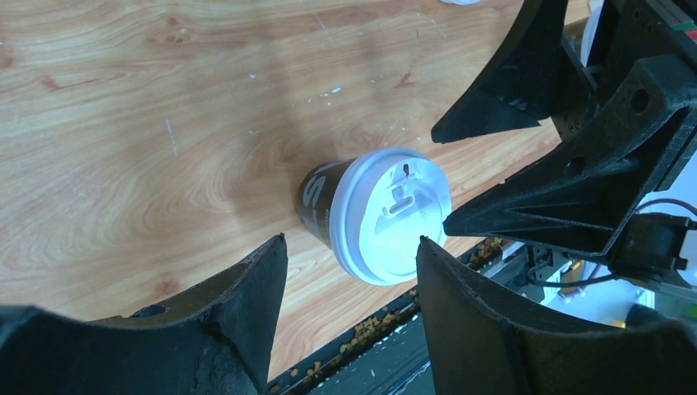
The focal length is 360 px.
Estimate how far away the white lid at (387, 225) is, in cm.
21.9
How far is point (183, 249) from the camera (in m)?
0.249
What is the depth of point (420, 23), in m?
0.334
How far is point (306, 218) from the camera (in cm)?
27.1
